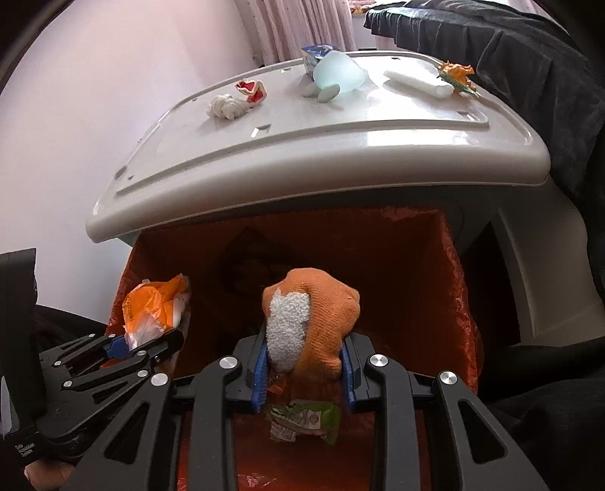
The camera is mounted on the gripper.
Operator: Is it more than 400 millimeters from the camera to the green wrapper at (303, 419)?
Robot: no
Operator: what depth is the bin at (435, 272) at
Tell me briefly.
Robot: Roughly 182 millimeters.
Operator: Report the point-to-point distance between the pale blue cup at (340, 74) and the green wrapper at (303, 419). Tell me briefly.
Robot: Somewhere around 501 millimeters.
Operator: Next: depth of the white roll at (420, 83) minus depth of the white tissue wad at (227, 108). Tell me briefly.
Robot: Estimated -56 millimeters.
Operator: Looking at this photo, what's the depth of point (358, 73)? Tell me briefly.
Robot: Depth: 228 millimeters.
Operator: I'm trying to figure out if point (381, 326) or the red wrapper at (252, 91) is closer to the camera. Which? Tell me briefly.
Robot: That would be the red wrapper at (252, 91).
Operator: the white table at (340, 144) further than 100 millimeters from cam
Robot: yes
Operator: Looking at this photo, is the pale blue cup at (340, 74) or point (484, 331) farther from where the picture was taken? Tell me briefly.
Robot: Point (484, 331), I'd say.
